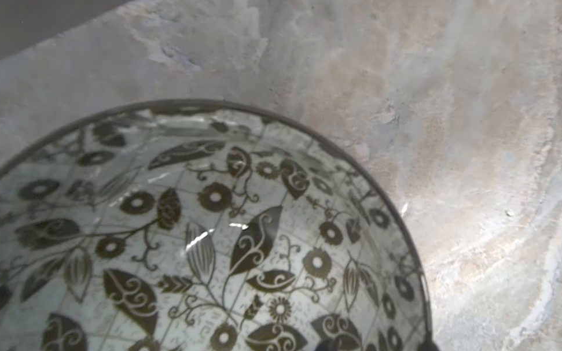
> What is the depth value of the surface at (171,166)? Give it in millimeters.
Approximately 130 millimeters.
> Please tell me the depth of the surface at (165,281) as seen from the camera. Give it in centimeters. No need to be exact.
About 15 centimeters.
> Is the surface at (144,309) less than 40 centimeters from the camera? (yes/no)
yes
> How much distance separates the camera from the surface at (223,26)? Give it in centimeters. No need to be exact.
Approximately 15 centimeters.
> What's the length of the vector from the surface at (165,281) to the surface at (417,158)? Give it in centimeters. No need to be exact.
Estimated: 10 centimeters.
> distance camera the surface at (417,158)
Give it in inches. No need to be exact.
Close to 6 inches.
